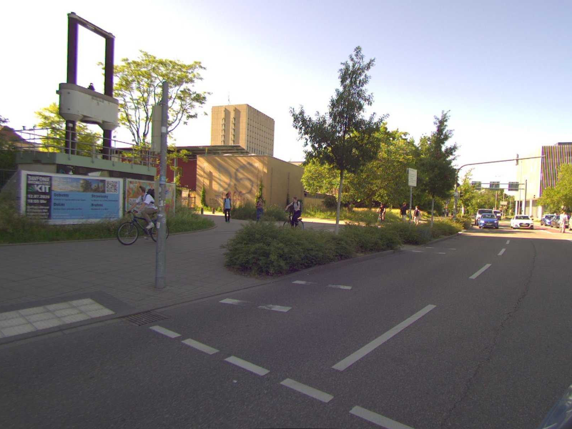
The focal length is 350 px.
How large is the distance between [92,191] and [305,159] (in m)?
8.25

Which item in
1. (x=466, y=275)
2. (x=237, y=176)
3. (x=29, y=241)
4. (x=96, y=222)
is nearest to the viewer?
(x=466, y=275)

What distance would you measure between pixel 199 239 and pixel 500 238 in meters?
17.4

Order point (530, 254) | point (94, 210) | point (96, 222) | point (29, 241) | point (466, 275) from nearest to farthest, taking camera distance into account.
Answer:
point (466, 275) → point (29, 241) → point (96, 222) → point (530, 254) → point (94, 210)

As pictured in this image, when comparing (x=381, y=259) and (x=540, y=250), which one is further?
(x=540, y=250)

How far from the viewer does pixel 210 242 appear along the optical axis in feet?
38.4

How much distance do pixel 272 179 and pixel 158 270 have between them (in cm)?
2924

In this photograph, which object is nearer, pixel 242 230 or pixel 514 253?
pixel 242 230

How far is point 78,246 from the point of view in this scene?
31.2 ft

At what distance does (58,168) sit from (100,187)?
1.59 m

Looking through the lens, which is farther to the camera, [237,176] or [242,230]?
[237,176]

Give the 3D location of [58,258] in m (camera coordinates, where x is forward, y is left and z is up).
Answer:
(7.98, 5.01, -0.93)

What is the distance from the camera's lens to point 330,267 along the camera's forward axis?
29.2ft

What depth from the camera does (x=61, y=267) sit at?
7172 mm

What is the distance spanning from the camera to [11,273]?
21.6 ft

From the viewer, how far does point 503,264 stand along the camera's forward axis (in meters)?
10.1

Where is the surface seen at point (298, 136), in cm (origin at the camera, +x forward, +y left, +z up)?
(1101, -41, 234)

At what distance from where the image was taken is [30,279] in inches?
249

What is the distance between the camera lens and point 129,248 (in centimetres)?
973

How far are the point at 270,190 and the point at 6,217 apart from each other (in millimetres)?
26371

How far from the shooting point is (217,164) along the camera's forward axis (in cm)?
3742

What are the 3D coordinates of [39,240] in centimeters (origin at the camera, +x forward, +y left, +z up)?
(994, 674, -68)

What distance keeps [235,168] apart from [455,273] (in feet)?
99.5
